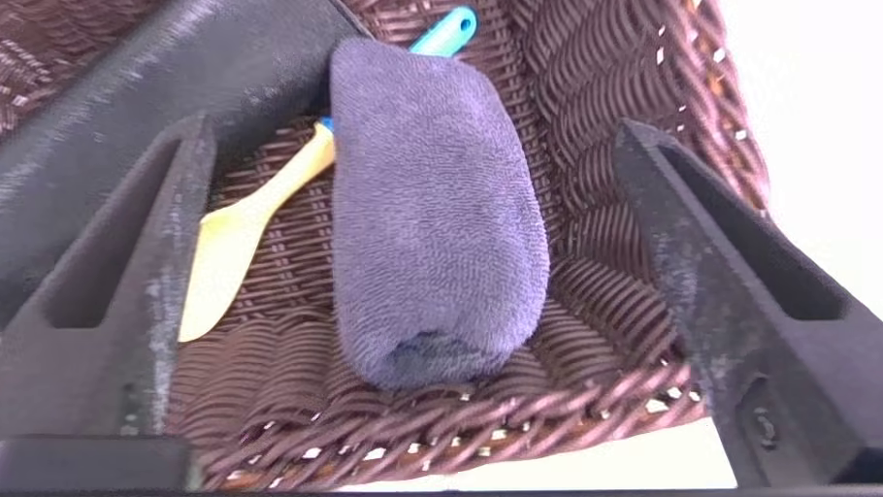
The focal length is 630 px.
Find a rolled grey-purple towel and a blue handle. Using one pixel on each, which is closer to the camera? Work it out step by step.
Rolled grey-purple towel: pixel (434, 221), depth ~ 18.2 cm
Blue handle: pixel (446, 33), depth ~ 26.2 cm
Compare the depths: 18.2 < 26.2
Answer: rolled grey-purple towel
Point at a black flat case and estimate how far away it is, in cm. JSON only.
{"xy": [132, 114], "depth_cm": 21.8}
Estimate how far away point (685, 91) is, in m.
0.175
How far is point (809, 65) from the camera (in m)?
0.271
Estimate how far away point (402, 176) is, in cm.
19.0
